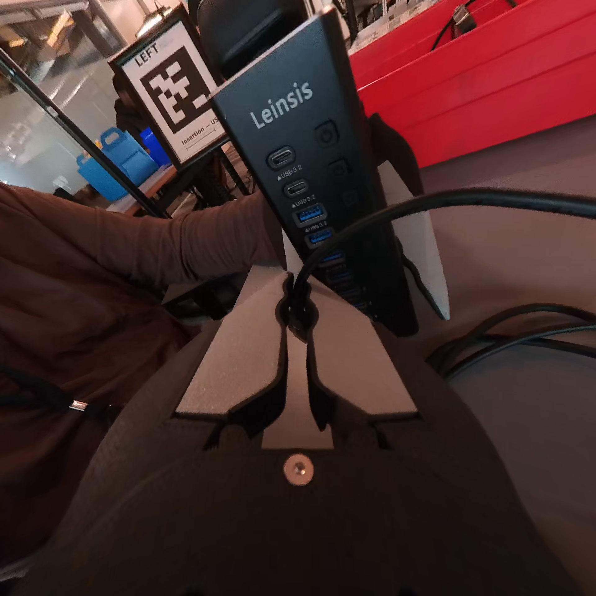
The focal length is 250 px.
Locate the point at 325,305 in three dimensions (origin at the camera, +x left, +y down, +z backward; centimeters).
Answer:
(-1.2, 0.3, -10.5)

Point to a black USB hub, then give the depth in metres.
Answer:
(309,155), 0.099 metres

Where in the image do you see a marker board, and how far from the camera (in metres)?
(174,87), 0.682 metres

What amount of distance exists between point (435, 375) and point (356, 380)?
0.079ft

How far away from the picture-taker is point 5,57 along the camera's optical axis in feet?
2.97

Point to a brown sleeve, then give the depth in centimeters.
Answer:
(129,251), 37.6 centimeters

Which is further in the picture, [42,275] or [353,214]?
[42,275]

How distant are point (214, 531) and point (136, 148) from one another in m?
2.26

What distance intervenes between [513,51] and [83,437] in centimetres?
54.0

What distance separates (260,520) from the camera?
0.142 ft

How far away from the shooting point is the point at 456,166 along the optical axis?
26.7 centimetres

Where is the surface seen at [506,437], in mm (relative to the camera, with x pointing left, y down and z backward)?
(-102, 68, -122)

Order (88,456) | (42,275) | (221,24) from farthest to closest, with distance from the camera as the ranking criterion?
(42,275)
(88,456)
(221,24)

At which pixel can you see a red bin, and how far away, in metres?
(483, 80), 0.213 metres

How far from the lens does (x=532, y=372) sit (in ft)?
0.43

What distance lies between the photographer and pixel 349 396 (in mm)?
68

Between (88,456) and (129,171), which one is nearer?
(88,456)

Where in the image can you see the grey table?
(516, 451)

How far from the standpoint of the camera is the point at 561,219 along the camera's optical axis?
0.580 ft

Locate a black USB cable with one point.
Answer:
(451, 200)

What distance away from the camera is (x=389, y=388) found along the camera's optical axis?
0.07m

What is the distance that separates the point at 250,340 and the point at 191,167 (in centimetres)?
194.6

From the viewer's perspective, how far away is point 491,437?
0.409ft
